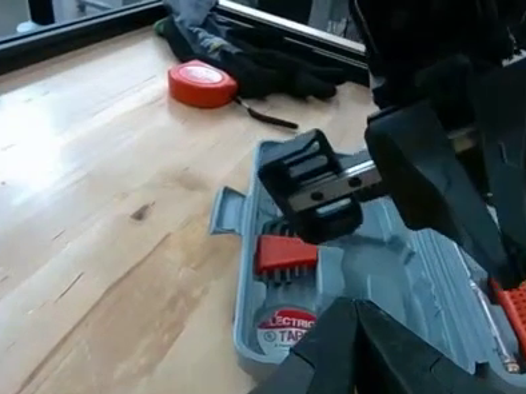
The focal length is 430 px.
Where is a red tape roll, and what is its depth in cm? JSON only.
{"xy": [203, 82], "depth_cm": 40.9}
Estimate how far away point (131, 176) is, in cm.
31.1
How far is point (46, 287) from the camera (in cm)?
22.6
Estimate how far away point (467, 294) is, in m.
0.25
